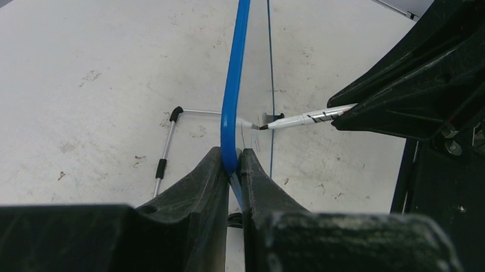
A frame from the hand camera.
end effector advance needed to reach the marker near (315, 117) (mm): 71
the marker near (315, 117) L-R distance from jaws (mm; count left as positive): -61
